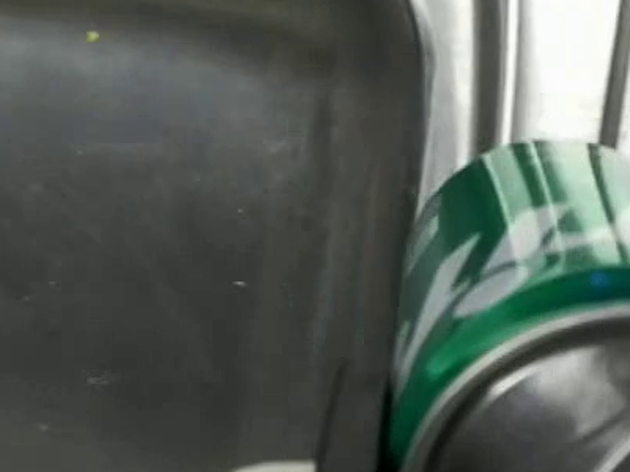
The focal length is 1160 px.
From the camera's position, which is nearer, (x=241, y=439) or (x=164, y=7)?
(x=164, y=7)

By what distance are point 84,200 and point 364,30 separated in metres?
0.13

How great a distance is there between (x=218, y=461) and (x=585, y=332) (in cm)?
34.3

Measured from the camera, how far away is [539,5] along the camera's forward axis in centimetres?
29.9

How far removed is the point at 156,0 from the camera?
421 millimetres

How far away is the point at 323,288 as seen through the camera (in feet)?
1.45

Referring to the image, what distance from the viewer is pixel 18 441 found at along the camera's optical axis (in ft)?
1.52

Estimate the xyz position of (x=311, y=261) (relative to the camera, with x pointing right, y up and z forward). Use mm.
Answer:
(-1, -10, 442)

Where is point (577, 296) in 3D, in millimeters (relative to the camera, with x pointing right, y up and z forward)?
(31, -7, 137)

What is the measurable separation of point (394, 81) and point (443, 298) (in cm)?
17.3

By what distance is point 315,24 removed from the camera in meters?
0.40

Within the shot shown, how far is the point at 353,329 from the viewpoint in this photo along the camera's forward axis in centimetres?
43.9

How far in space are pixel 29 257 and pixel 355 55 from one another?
15.0 centimetres

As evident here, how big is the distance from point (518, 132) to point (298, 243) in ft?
0.50

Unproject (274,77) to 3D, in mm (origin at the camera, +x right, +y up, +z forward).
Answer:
(-14, 57, 422)

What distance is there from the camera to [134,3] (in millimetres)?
422

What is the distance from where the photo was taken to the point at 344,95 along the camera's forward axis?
1.338 feet

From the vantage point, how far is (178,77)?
17.00 inches

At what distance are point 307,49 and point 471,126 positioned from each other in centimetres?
11.7
